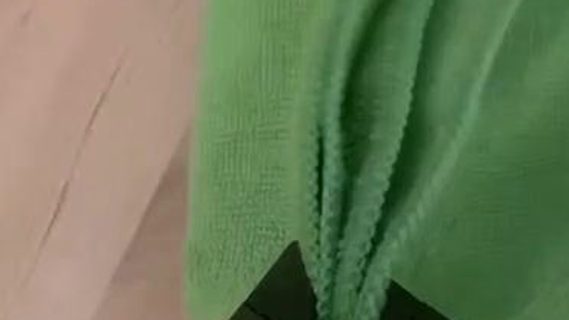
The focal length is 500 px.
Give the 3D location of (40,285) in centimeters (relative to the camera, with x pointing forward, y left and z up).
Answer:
(15.2, 7.5, -3.9)

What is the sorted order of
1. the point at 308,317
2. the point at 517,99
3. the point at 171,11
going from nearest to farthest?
1. the point at 308,317
2. the point at 517,99
3. the point at 171,11

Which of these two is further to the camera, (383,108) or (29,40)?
(29,40)

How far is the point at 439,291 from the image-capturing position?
0.138 meters

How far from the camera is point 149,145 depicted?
15.6 centimetres

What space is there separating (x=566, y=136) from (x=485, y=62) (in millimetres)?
31

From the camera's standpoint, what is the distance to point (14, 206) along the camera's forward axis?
156 mm

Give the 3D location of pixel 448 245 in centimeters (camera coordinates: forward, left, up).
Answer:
(13.9, -4.6, -2.4)

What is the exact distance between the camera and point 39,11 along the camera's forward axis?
166mm

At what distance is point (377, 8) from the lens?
135 mm

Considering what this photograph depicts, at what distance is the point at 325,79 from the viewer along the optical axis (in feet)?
0.412

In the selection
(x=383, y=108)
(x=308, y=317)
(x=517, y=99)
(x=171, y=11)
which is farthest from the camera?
(x=171, y=11)

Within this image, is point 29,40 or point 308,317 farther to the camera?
point 29,40

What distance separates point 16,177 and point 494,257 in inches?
5.78

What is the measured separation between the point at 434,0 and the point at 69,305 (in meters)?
0.140

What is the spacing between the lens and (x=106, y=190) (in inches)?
6.09

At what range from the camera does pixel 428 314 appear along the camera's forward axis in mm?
71

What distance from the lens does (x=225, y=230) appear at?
0.140 metres

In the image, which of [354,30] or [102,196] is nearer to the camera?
[354,30]

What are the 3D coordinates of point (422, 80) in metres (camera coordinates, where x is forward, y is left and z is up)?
(0.138, -0.038, 0.022)

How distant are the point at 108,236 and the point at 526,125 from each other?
0.127 metres

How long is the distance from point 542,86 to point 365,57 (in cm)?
5.4

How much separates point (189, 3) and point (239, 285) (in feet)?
0.297
